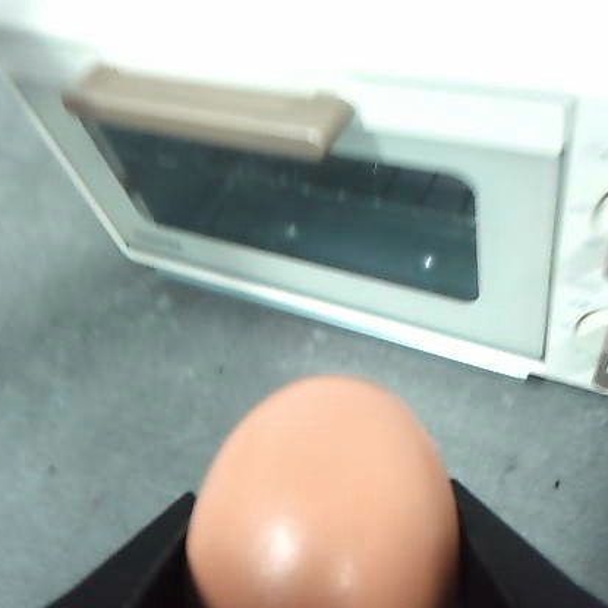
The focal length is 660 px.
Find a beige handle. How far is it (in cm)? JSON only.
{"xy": [262, 122], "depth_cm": 25.6}
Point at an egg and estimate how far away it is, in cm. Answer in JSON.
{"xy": [324, 536], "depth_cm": 8.4}
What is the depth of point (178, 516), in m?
0.107
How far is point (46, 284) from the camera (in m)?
0.520
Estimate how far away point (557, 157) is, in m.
0.232
